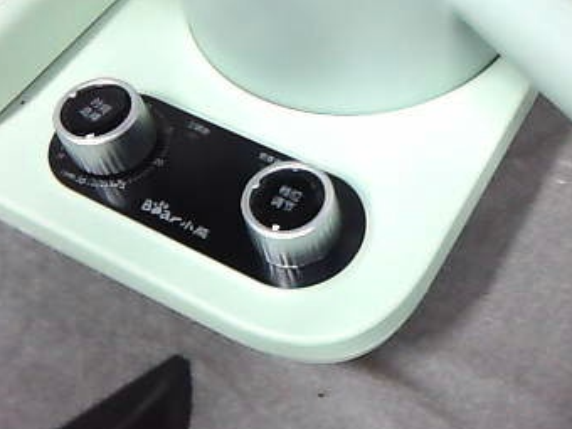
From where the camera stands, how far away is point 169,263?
0.279 metres

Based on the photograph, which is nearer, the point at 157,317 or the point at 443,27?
the point at 443,27

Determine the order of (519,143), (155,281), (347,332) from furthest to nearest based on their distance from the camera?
(519,143)
(155,281)
(347,332)

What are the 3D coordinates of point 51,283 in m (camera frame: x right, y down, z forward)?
(-0.101, 0.030, 0.348)

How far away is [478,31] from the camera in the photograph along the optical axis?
25.2cm

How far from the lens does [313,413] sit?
0.977 feet

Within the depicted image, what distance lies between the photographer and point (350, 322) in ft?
0.841

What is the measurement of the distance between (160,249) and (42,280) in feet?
0.301

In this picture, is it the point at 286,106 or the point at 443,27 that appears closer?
the point at 443,27

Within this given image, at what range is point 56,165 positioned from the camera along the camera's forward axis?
1.012ft

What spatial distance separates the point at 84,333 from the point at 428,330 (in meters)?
0.143

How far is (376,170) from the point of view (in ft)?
0.943

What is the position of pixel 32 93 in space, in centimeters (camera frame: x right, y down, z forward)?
(-10.4, -5.1, 33.3)

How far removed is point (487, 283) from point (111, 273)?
0.150 metres

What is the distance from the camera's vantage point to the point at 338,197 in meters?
0.281

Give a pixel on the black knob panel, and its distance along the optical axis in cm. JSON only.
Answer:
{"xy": [197, 207], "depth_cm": 28.9}

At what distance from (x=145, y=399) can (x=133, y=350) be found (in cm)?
22.4

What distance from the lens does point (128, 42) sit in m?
0.342
